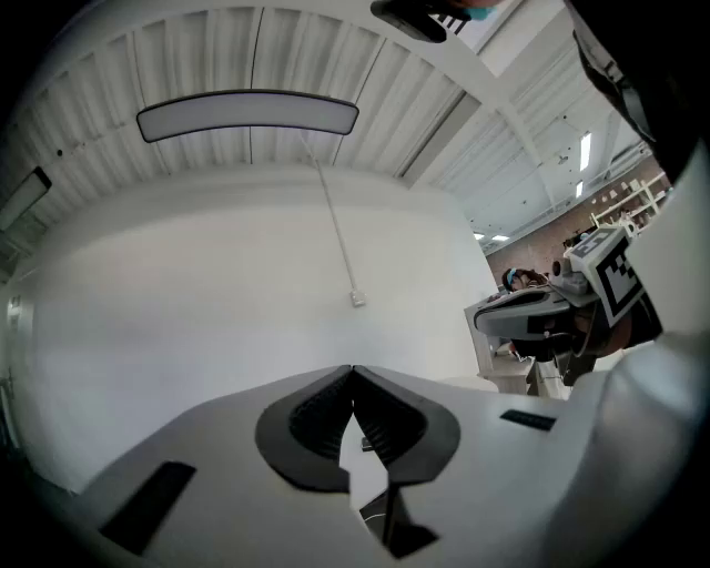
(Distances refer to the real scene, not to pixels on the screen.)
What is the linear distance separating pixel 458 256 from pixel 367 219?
3.459ft

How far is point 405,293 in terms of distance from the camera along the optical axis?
1.14m

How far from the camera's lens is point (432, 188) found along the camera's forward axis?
6.077 ft

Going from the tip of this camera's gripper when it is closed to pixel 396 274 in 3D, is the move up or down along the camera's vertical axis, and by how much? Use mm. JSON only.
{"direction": "up", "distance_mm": 130}

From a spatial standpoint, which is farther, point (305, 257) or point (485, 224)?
point (485, 224)

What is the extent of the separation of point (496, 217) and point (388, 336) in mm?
4269

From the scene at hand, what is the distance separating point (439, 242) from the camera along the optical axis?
4.892 feet

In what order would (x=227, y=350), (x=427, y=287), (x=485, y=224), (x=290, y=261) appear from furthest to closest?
(x=485, y=224)
(x=427, y=287)
(x=290, y=261)
(x=227, y=350)

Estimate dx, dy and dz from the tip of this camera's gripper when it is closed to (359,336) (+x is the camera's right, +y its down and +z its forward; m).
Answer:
(0.037, 0.238, 0.814)

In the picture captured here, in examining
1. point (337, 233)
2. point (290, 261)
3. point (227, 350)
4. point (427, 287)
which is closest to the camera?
point (227, 350)

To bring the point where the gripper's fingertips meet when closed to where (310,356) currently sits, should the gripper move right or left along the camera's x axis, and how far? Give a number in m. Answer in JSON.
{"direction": "left", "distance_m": 0.221}

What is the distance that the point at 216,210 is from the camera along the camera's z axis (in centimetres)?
84.1

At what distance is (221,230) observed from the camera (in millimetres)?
820

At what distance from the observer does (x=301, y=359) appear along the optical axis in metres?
0.78

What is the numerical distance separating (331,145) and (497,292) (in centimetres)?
239.9

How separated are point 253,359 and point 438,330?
1206 mm

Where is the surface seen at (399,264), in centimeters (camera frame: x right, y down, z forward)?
(35.3, -15.4, 120.1)

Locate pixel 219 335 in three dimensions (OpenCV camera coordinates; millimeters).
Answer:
(-646, 244, 671)

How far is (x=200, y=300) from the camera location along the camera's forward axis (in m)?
0.68

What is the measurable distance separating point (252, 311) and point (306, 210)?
2.416 feet

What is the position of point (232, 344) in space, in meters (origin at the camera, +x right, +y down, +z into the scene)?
(-0.577, 0.285, 0.683)

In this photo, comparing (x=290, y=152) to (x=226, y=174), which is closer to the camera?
(x=226, y=174)

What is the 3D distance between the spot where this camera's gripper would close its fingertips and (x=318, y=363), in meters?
0.80

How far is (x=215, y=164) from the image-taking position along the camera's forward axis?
36.00 inches

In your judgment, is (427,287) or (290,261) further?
(427,287)

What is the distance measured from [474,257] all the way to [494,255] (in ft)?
15.26

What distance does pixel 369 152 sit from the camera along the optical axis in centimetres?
128.3
